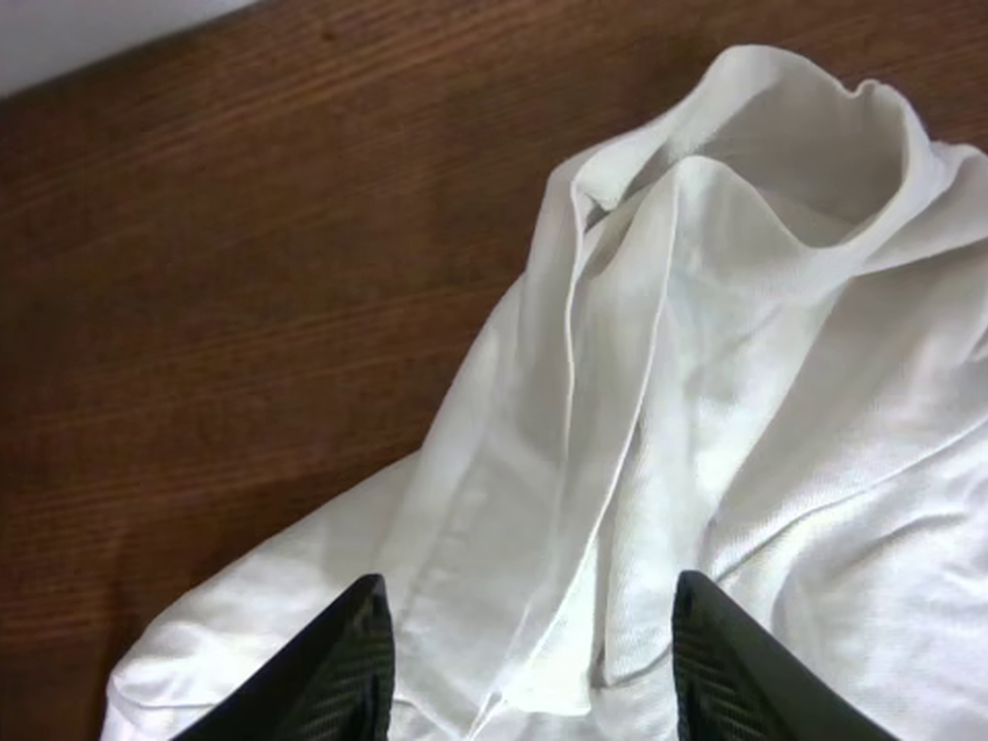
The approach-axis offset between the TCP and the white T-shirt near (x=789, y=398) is 53mm.
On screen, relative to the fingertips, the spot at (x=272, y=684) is lower.
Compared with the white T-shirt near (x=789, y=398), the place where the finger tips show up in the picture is lower.
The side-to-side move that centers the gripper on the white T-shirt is 54mm to the right.
